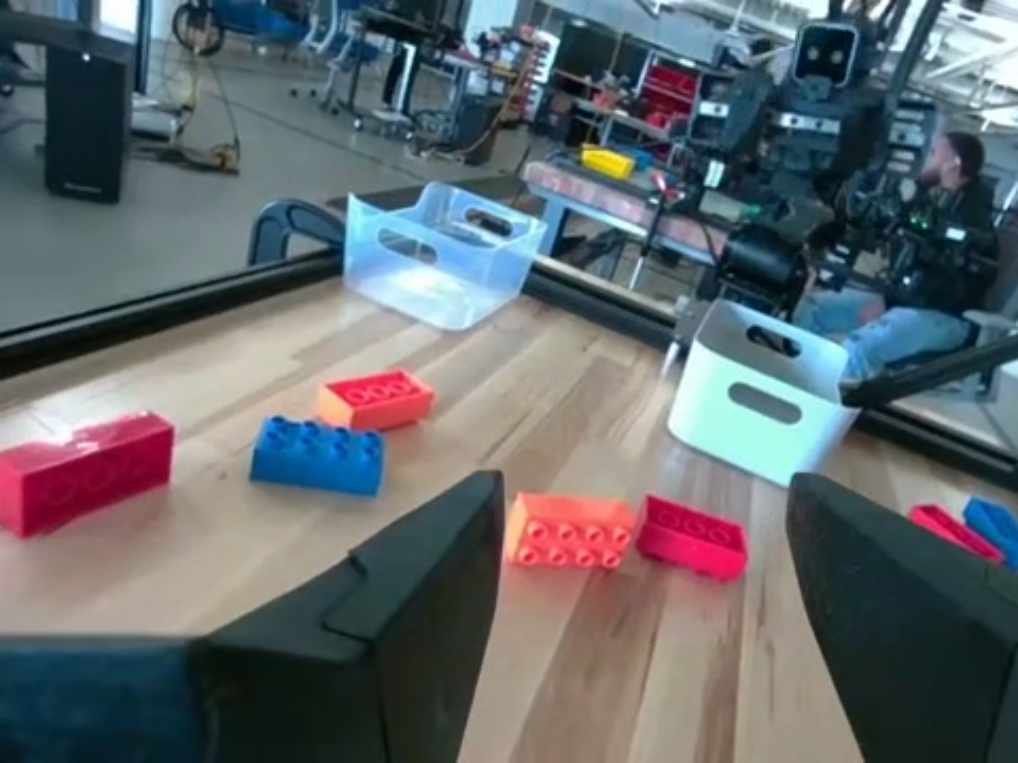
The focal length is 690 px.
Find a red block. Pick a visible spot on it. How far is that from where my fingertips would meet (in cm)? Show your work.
Where the fingertips would meet: at (660, 508), depth ≈ 11.0 cm
Red block: at (692, 537), depth ≈ 40.1 cm
Ahead = object depth - fingertip depth = 40.1 - 11.0 = 29.1 cm
Right of the fingertips ≈ 4.6 cm
Down from the fingertips ≈ 6.8 cm
Total distance = √(ahead² + right² + down²) = √(29.1² + 4.6² + 6.8²) = 30.2 cm
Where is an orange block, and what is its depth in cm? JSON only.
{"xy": [567, 533], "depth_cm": 36.1}
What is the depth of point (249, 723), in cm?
4.0
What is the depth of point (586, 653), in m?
0.316
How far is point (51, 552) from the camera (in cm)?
26.9
